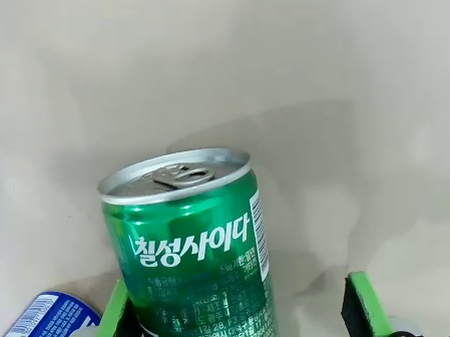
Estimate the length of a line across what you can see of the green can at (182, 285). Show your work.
True size ≈ 4.6 cm
Opposite edges: (129, 294), (268, 273)
Size in the image = sqrt((268 - 129)^2 + (294 - 273)^2) = 141 px
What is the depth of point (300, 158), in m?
0.135
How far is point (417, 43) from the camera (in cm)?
11.8
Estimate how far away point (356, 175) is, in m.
0.135
